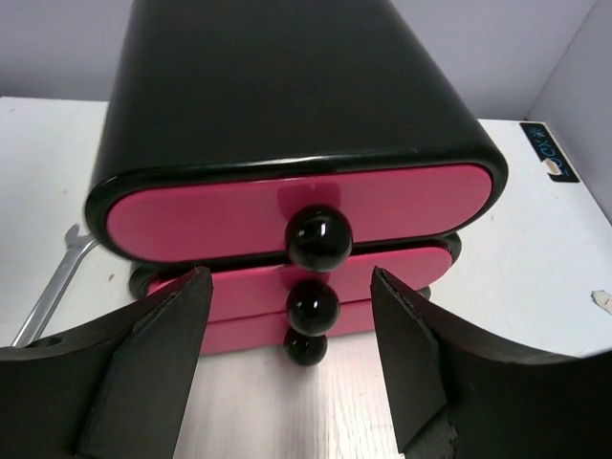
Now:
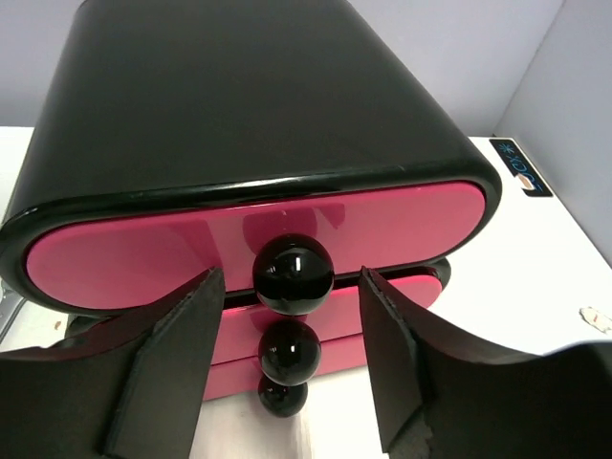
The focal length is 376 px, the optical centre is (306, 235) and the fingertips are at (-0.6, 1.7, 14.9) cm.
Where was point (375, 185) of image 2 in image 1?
[391, 164]
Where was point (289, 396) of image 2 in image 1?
[310, 349]
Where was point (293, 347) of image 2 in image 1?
[316, 303]
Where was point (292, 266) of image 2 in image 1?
[318, 230]
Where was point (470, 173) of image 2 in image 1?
[478, 157]
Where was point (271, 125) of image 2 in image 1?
[305, 111]
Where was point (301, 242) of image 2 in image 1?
[327, 211]
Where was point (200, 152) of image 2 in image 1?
[245, 133]
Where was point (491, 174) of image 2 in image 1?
[498, 159]
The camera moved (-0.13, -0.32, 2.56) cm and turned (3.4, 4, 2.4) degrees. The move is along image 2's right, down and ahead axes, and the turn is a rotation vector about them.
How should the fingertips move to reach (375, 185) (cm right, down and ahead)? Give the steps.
Match in image 1: (391, 164)
Lens distortion: small
With the camera's turn undone = (391, 164) rotated by (-3.4, -4, -2.4) degrees = (361, 185)
Shift in x = 361 - 375 = -14 px
Pixels from centre = 361 - 306 = 55 px
Depth = (focal length × move right - pixels from centre × move ahead) / shift = (376 × (-0.13) - 55 × 2.56) / (-14) = (-48.88 - 140.8) / (-14) = -189.68 / (-14) = 13.5 cm
Right of the camera = (x - centre x) × depth / focal length = (375 - 306) × 13.5 / 376 = 2.5 cm
Down from the camera = (y - centre y) × depth / focal length = (185 - 235) × 13.5 / 376 = -1.8 cm
From the fingertips = (right, down, depth) - fingertips = (2.5, -1.8, 13.5) - (-0.6, 1.7, 14.9) = (3.1, -3.5, -1.4) cm
Is that point where the fingertips would close? no
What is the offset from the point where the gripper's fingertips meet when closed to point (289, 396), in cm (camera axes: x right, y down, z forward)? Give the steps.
Match in image 1: (310, 349)
Lens distortion: small
With the camera's turn undone = (310, 349) rotated by (-3.4, -4, -2.4) degrees = (289, 374)
Shift in y = 374 - 396 = -22 px
Pixels from centre = 374 - 235 = 139 px
Depth = (focal length × move down - pixels from centre × move ahead) / shift = (376 × (-0.32) - 139 × 2.56) / (-22) = (-120.32 - 355.84) / (-22) = -476.16 / (-22) = 21.6 cm
Right of the camera = (x - centre x) × depth / focal length = (289 - 306) × 21.6 / 376 = -1.0 cm
Down from the camera = (y - centre y) × depth / focal length = (396 - 235) × 21.6 / 376 = 9.2 cm
From the fingertips = (right, down, depth) - fingertips = (-1.0, 9.2, 21.6) - (-0.6, 1.7, 14.9) = (-0.4, 7.5, 6.7) cm
Is that point where the fingertips would close? no
